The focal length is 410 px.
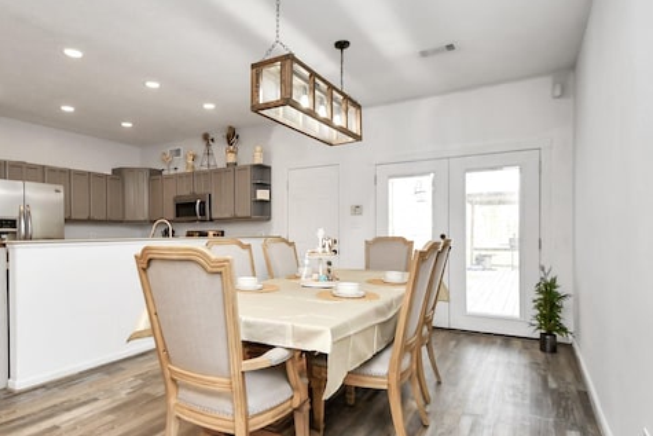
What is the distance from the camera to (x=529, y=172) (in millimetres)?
4435

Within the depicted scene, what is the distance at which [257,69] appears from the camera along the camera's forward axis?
2441 millimetres

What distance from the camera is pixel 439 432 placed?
2297mm

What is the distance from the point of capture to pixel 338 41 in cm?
341

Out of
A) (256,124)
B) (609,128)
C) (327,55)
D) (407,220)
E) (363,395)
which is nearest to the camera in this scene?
(609,128)

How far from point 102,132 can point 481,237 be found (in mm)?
5641

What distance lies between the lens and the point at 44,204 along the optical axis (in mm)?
4941

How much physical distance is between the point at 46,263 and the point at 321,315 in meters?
2.33

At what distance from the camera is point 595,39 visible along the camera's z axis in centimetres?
287

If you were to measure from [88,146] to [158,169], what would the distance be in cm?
114

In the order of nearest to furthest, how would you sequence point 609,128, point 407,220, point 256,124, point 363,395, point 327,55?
point 609,128
point 363,395
point 327,55
point 407,220
point 256,124

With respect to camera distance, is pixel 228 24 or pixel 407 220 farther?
pixel 407 220

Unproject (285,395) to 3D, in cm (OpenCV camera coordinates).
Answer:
(-18, 75, 167)

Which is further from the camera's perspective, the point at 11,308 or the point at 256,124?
the point at 256,124

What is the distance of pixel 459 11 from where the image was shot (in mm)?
3078

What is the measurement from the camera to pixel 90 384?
9.16ft

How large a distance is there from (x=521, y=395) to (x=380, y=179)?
292 centimetres

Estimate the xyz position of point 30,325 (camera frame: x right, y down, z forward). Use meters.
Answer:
(-2.17, 0.79, 2.74)

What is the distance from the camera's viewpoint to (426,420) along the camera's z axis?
7.65 ft

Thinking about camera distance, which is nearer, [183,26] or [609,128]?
[609,128]

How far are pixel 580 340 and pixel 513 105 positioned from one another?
2389 millimetres

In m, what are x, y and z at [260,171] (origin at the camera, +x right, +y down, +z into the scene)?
(-0.99, -0.68, 5.91)

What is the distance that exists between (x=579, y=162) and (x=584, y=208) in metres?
0.56
